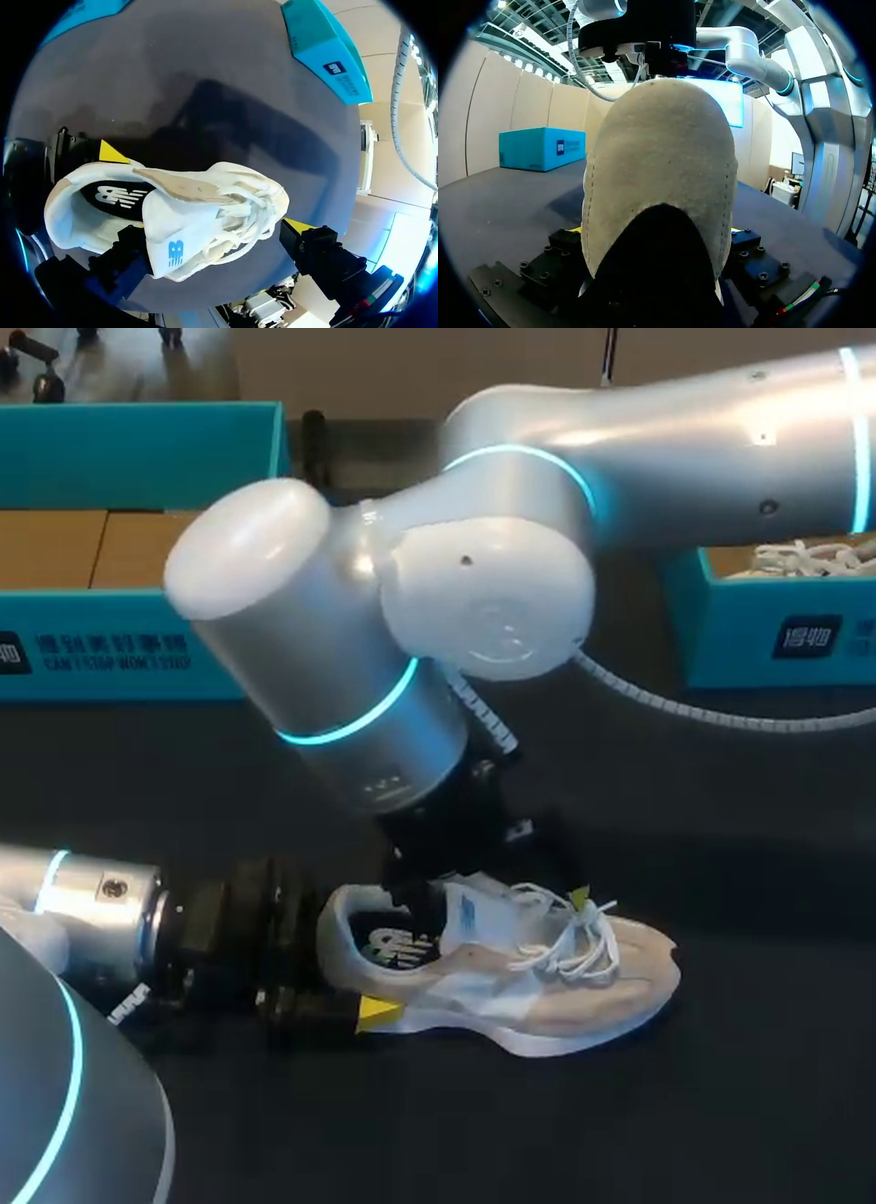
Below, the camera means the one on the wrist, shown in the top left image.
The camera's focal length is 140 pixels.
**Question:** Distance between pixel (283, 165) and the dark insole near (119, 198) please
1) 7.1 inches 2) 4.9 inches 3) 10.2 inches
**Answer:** 3

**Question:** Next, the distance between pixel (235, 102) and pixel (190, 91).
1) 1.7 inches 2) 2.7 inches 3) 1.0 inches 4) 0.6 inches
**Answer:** 2

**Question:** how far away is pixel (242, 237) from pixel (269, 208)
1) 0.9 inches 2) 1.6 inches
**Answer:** 2

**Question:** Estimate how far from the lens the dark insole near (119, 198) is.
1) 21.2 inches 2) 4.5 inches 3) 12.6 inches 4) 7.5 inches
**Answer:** 2

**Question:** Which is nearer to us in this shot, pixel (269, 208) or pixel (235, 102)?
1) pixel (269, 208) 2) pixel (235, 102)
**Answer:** 1

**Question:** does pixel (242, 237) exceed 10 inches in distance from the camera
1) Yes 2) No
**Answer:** 2

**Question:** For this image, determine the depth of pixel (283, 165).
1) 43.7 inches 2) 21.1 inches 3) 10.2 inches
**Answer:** 3

